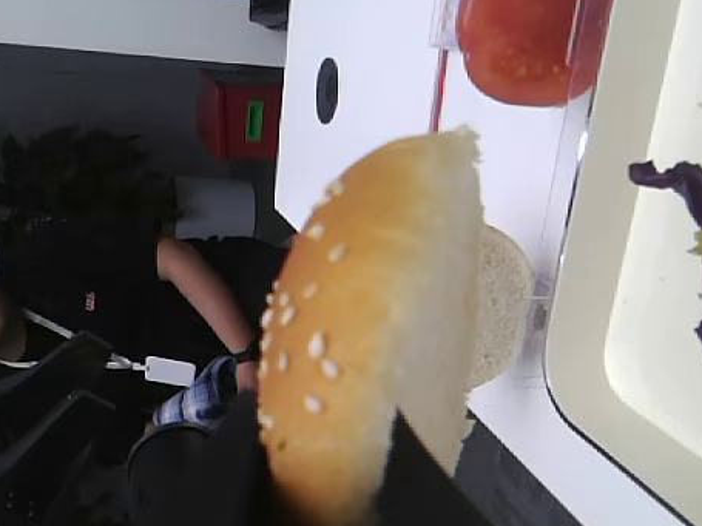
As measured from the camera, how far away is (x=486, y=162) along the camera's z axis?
0.425m

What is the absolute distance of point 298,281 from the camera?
97mm

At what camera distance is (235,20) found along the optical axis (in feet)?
4.913

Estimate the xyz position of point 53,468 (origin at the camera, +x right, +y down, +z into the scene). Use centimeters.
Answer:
(-14.9, 10.3, 37.7)

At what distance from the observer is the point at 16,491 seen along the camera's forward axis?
0.372 meters

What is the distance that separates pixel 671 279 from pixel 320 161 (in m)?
0.431

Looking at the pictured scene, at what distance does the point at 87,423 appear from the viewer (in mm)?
377

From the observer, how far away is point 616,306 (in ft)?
1.072

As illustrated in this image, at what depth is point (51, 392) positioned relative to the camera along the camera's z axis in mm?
420

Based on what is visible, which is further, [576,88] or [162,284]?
[162,284]

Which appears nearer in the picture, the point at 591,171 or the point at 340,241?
the point at 340,241

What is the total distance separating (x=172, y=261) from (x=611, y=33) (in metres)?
1.374

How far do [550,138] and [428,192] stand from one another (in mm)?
286

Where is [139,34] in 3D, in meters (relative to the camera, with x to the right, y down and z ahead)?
(-0.413, -0.446, 1.450)

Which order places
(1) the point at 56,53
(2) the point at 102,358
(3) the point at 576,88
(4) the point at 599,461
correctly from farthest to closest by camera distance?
(1) the point at 56,53 > (2) the point at 102,358 > (4) the point at 599,461 > (3) the point at 576,88

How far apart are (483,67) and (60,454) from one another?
0.902ft

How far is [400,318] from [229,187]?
344.3 centimetres

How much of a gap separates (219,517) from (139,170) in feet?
11.350

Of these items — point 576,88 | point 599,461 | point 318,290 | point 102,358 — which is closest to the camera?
point 318,290

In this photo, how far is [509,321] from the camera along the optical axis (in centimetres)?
36.9

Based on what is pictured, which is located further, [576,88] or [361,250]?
[576,88]

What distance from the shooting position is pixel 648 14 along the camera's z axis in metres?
0.292

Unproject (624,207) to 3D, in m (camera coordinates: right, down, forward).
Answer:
(0.111, -0.023, 0.315)
